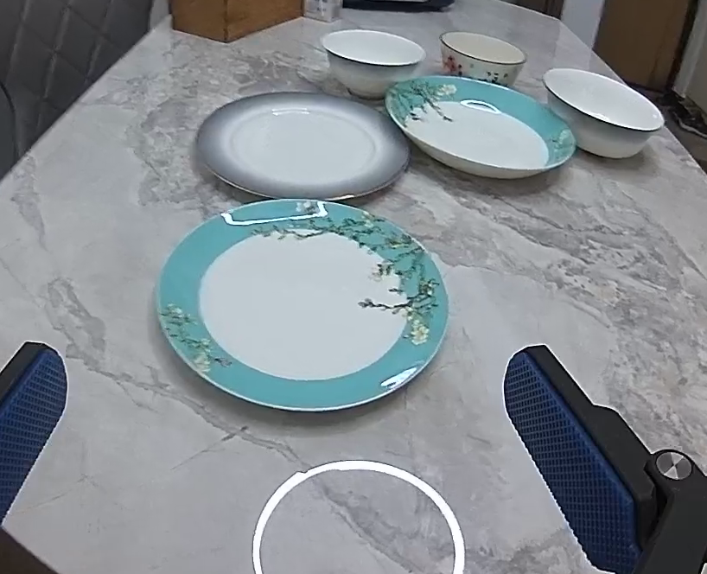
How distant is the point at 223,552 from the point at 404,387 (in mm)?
145

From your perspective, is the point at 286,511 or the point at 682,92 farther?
the point at 682,92

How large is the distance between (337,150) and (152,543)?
38.6 centimetres

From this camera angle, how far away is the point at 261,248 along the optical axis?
0.40m

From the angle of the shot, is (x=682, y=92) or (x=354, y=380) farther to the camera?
(x=682, y=92)

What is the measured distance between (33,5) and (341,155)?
0.72m

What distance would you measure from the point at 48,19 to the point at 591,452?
1056 mm

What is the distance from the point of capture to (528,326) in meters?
0.37

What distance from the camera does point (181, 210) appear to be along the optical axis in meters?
0.42

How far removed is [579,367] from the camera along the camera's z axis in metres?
0.34

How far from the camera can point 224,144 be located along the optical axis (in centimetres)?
48.7

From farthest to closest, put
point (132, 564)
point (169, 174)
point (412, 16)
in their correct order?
point (412, 16)
point (169, 174)
point (132, 564)

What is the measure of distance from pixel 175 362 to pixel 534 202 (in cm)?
35.2

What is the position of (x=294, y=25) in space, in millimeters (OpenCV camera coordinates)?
(-90, -421, 787)

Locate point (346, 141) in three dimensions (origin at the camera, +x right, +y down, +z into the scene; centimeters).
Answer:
(-0.6, -14.3, 51.6)

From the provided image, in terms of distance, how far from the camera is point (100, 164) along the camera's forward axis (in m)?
0.45

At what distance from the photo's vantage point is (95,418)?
0.28m

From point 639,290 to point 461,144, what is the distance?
0.24 meters

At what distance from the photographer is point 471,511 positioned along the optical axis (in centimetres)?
26.8

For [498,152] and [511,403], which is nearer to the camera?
[511,403]

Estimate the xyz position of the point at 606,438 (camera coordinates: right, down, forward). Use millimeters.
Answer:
(43, 27, 82)

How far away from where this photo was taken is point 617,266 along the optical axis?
1.408 feet

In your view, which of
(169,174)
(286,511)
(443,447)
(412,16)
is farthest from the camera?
(412,16)
